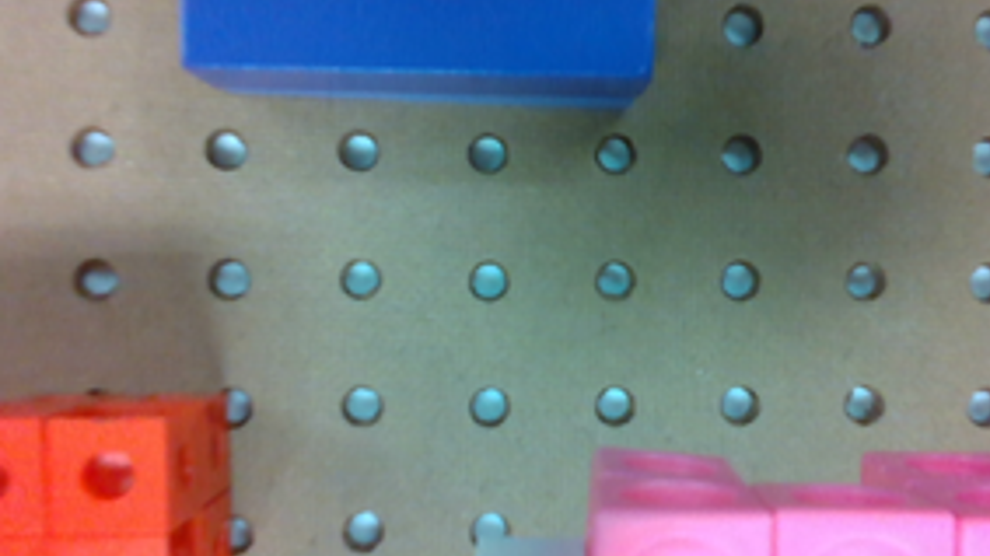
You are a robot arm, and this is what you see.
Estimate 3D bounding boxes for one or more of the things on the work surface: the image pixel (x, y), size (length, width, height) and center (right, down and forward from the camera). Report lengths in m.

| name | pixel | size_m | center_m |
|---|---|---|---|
| orange cube block | [113, 466] | [0.021, 0.020, 0.038] | [-0.061, 0.031, 0.198] |

